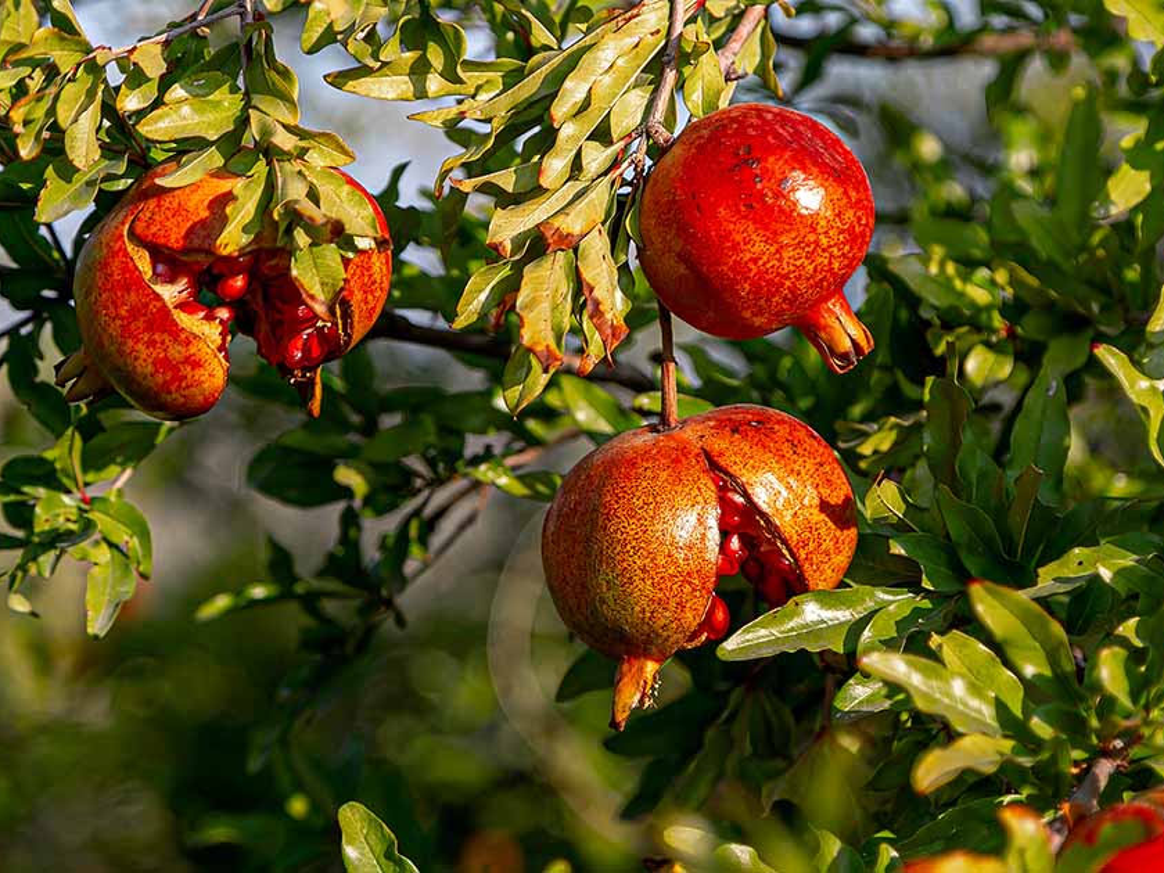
How long is the green leaf at (809, 622), as best you can tell? [inches]
about 2.2 in

teleop here, will the green leaf at (809, 622) fit between the pads at 2 in open?
yes

